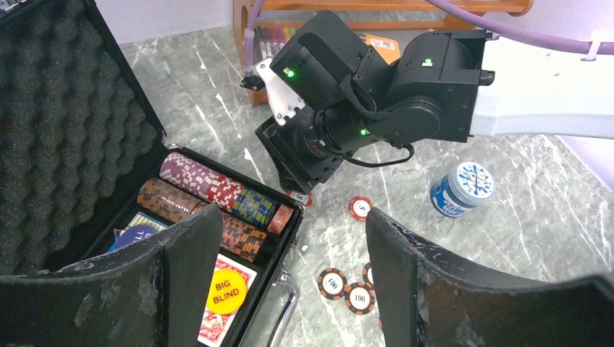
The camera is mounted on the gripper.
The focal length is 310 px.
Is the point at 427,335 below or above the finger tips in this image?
below

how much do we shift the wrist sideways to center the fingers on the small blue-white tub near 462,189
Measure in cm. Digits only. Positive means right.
+22.4

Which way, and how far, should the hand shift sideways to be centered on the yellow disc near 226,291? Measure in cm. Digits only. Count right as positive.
-8.3

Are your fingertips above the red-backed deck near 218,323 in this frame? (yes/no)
yes

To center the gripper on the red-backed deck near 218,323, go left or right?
left

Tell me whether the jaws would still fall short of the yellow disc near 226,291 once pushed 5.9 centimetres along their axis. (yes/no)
no

